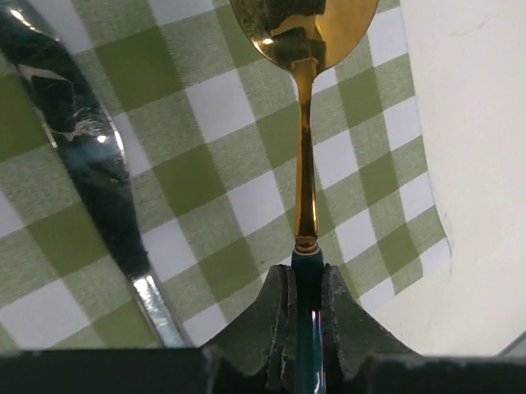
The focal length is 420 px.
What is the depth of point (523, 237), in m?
0.403
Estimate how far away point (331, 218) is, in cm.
25.5
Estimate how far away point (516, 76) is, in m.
0.338
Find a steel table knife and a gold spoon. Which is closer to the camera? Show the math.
Steel table knife: pixel (77, 122), depth ≈ 15.6 cm
Gold spoon: pixel (303, 23), depth ≈ 11.8 cm
Comparison: 11.8 < 15.6
Closer to the camera: gold spoon
